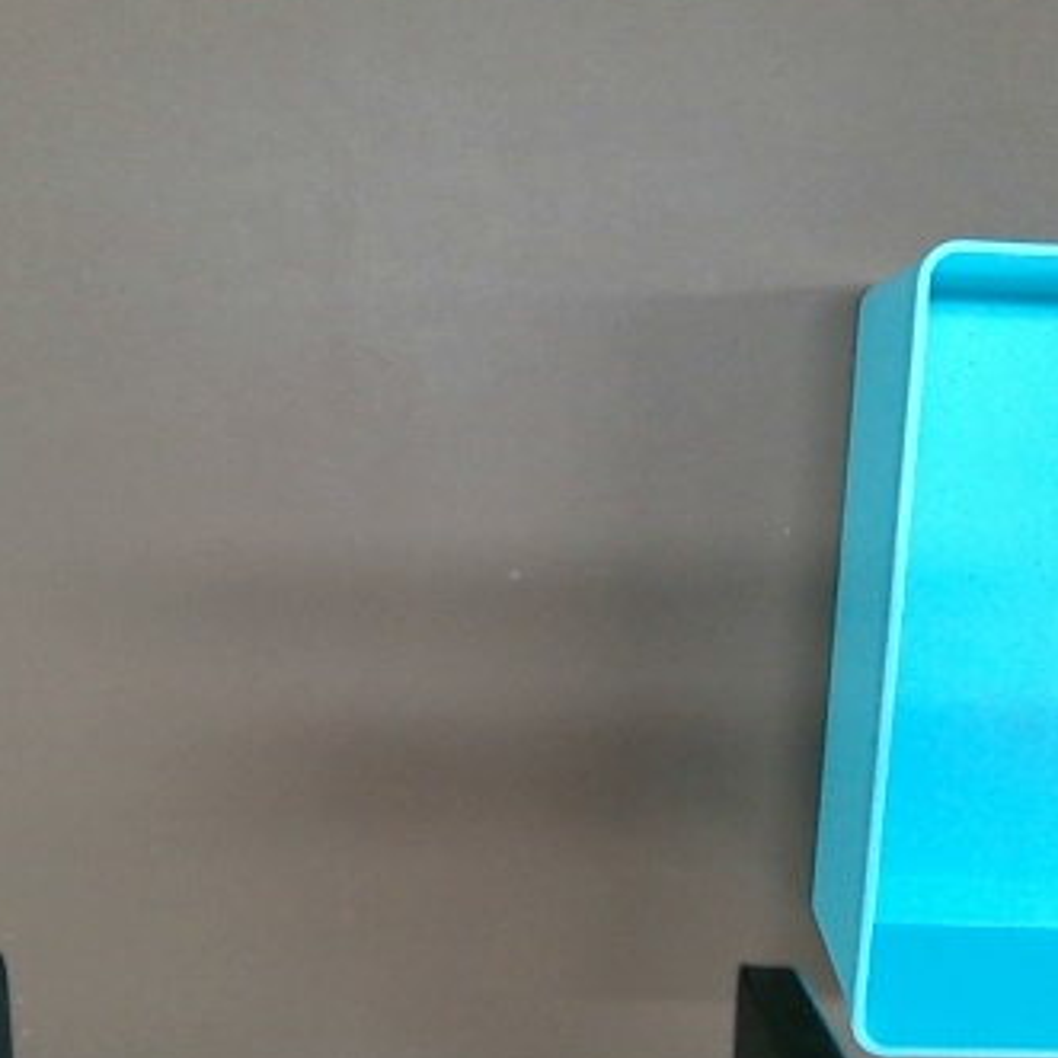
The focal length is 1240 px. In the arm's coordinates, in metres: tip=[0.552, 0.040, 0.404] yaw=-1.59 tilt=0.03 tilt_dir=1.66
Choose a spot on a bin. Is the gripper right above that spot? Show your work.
Bin: pixel (874, 733)
Where the gripper would land: (455, 570)
Gap right in the image ≈ 0.167 m
Gap up in the image ≈ -0.055 m
Image right, in the arm's axes = (cos(yaw), sin(yaw)) = (cos(-1.59), sin(-1.59)) = (-0.019, -1.000)
Image up, in the arm's axes = (-sin(yaw), cos(yaw)) = (1.000, -0.019)
Move = gap right × image right + gap up × image up = 0.167 × (-0.019, -1.000) + (-0.055) × (1.000, -0.019) = (-0.058, -0.166) m
Goal = tip + move = (0.552, 0.040) + (-0.058, -0.166) = (0.494, -0.126) m
Length of the move = √((-0.058)² + (-0.166)²) = 0.176 m
Lined up (within 0.02 m)? 0.176 ≥ 0.02, so no
